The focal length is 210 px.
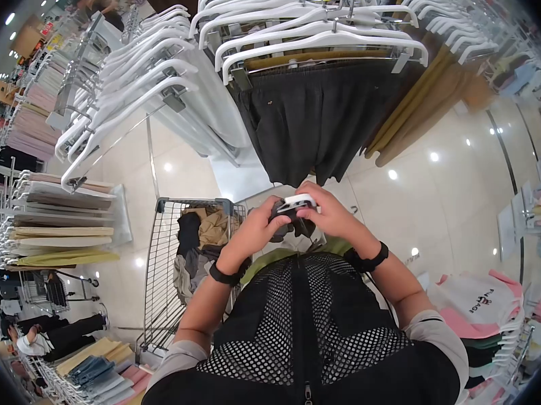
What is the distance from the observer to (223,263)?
16.05 inches

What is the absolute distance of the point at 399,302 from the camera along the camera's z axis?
1.245 ft

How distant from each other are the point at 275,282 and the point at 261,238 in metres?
0.094

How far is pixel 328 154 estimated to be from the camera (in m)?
0.653

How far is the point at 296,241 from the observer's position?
1523mm

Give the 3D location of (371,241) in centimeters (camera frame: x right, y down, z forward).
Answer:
(21.3, 8.4, 40.0)

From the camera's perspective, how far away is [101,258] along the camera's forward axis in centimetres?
156.7

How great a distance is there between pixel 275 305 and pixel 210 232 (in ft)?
2.377

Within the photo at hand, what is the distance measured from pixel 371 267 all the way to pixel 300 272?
16.7 cm

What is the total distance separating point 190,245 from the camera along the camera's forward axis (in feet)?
3.224

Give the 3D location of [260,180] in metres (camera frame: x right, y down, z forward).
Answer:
(-0.072, -0.157, 1.490)

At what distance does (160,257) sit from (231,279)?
62.6 cm

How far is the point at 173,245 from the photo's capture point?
96.9 centimetres

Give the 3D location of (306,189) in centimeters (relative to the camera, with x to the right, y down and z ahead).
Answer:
(7.2, -2.6, 41.6)

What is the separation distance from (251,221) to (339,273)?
0.737 ft

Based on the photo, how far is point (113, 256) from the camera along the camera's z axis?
1534mm

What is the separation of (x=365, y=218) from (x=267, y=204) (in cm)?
132.9

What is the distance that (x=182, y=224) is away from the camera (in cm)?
100.8
